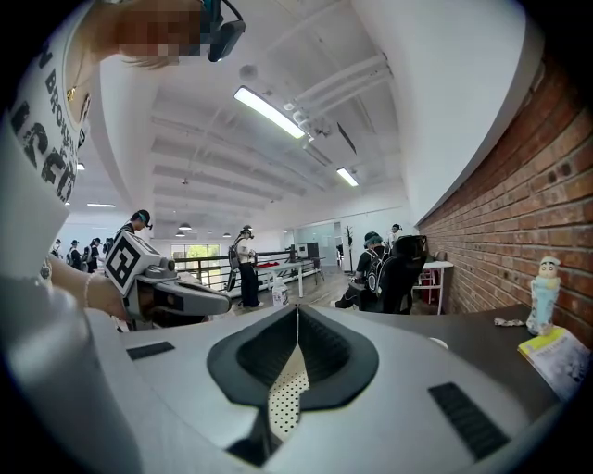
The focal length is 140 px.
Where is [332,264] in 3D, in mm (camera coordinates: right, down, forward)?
(1319, 1059, 5149)

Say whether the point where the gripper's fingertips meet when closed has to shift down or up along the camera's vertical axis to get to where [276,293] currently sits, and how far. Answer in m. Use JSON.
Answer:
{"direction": "down", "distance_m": 0.225}

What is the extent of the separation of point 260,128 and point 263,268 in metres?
2.797

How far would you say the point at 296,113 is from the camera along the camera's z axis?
1.470 metres

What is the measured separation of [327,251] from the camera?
5247 millimetres

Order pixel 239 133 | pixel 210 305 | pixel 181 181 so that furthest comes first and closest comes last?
pixel 181 181, pixel 239 133, pixel 210 305

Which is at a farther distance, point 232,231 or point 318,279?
point 232,231

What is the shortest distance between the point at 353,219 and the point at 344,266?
173.7cm

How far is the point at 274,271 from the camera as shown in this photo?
8.176 ft

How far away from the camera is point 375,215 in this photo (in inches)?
172.73

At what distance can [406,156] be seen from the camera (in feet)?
6.965

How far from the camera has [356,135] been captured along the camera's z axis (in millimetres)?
2404

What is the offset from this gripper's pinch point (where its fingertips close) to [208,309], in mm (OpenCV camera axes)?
(-106, 41, 42)

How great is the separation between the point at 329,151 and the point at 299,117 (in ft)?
3.323

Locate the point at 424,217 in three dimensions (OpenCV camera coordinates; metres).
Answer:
(2.186, -0.333, 1.892)

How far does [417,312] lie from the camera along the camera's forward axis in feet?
5.112

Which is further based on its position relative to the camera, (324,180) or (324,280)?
(324,180)

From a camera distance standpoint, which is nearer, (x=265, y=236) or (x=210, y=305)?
(x=210, y=305)

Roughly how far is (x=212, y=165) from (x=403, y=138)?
171.31 inches

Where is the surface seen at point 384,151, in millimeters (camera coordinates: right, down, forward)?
(2074, -2042, 2721)

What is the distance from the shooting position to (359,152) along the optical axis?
2943 mm

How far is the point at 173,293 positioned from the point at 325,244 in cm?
530.7

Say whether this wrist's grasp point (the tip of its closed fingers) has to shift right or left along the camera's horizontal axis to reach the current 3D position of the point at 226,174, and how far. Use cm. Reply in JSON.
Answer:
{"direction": "left", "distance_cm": 228.4}

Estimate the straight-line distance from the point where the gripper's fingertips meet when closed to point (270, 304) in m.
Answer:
3.142

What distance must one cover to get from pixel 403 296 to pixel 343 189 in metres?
4.710

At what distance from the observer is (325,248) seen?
207.76 inches

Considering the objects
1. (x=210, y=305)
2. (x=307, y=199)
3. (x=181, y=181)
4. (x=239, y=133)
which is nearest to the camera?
(x=210, y=305)
